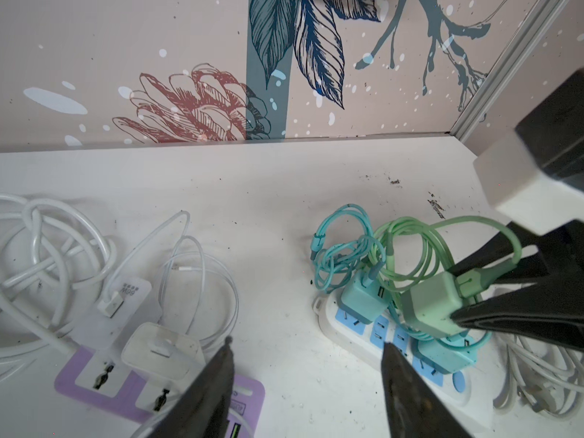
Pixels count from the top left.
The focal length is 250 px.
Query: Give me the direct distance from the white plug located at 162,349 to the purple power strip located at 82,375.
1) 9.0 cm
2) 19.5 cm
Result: 1) 9.0 cm
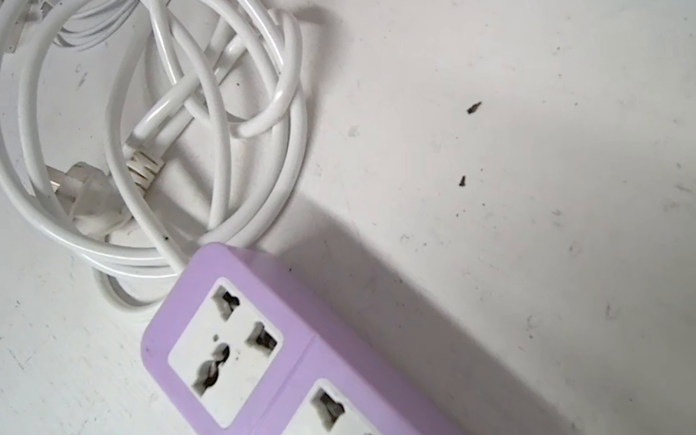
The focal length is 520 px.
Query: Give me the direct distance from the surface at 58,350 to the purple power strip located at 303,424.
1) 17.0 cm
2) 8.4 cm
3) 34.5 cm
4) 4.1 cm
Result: 1) 17.0 cm
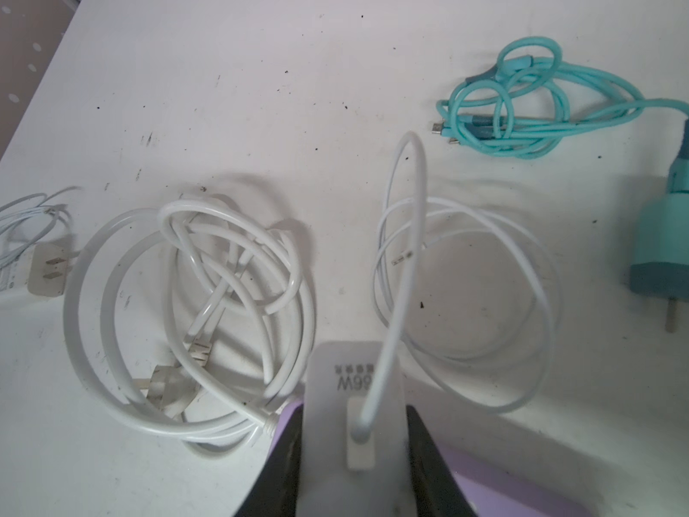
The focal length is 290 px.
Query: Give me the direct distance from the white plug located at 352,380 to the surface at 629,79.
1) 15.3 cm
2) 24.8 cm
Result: 2) 24.8 cm
